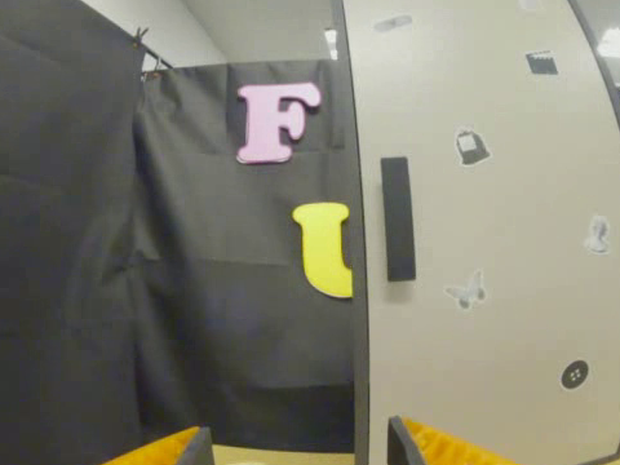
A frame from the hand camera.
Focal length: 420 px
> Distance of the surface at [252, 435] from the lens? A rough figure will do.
95 centimeters
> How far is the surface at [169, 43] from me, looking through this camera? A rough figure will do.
221 centimeters
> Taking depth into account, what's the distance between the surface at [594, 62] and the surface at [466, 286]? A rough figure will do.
41 centimeters
